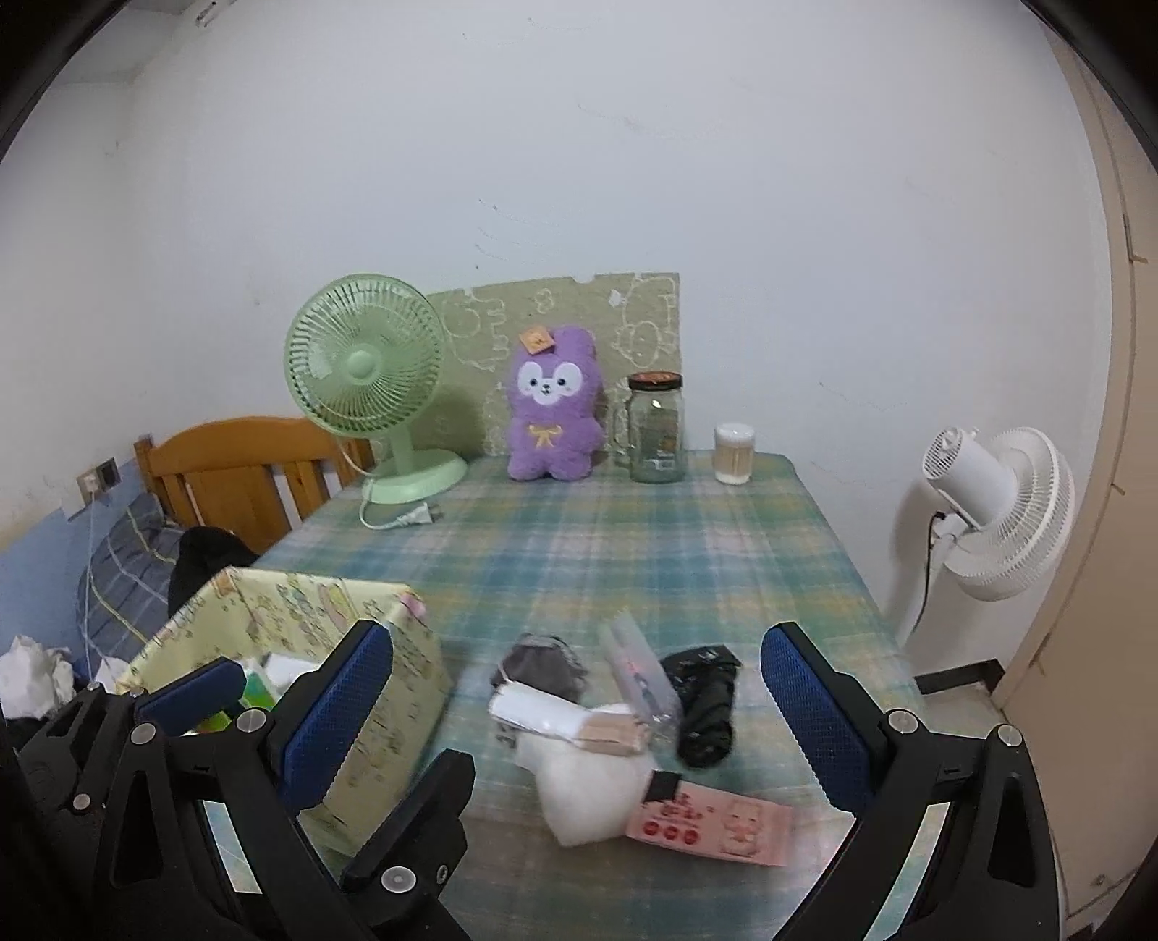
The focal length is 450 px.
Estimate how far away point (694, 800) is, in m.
0.192
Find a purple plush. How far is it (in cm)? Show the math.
Position in the image: (552, 436)
Edges: (553, 329), (556, 479)
Size in pixels = sqrt((556 - 553)^2 + (479 - 329)^2) = 150 px
Real size: about 22.0 cm
Distance from the camera = focal length * real size / size in pixels = 450 * 22.0 / 150 = 66.0 cm
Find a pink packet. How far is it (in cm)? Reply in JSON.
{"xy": [706, 821], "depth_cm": 18.1}
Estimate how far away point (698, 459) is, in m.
0.666
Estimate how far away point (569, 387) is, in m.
0.599
